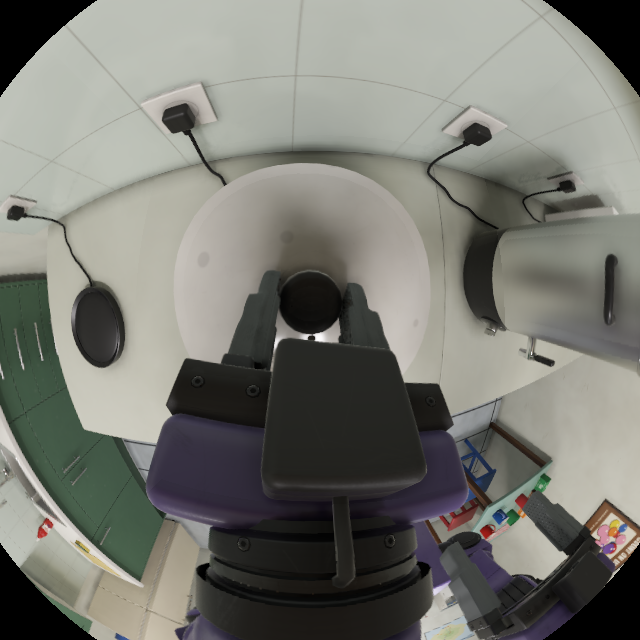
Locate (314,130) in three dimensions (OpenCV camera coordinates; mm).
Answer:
(-9, -307, 295)

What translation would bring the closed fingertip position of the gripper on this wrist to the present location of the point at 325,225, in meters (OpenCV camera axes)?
(0.010, -0.054, 0.012)

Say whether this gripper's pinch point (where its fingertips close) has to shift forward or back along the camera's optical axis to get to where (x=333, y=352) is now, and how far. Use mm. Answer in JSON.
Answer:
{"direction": "back", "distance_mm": 102}

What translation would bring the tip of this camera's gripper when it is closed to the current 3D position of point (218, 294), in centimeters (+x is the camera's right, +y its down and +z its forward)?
(-7.4, -0.3, 1.5)

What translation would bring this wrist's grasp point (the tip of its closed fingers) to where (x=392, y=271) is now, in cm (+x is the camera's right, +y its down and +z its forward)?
(6.6, -2.3, 2.9)

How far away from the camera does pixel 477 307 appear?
16.54 inches

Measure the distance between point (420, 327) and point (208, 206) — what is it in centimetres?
22.4

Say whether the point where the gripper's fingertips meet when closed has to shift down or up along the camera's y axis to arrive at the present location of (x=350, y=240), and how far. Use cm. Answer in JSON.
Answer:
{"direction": "up", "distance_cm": 4.4}

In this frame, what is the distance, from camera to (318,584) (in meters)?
0.03

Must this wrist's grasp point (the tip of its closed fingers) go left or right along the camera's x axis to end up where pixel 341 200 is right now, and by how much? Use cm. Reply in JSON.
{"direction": "right", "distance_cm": 2.3}

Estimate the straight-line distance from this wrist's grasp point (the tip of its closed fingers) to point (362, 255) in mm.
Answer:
54

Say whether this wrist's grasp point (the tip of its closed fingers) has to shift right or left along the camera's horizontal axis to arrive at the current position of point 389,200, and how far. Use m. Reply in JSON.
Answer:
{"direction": "right", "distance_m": 0.069}

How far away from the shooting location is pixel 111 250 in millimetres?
342

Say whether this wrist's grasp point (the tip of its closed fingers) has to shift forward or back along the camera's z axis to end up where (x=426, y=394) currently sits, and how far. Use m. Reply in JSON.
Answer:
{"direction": "back", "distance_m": 0.080}

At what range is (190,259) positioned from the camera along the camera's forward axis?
17.4 cm

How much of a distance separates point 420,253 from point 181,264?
21.6 centimetres

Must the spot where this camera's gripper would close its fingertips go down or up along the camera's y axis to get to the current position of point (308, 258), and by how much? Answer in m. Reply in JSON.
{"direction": "up", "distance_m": 0.028}

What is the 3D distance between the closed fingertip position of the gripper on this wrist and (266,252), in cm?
4.7

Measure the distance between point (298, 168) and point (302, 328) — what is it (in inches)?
5.45

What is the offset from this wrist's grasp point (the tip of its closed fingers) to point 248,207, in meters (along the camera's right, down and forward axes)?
(-0.051, -0.072, 0.010)
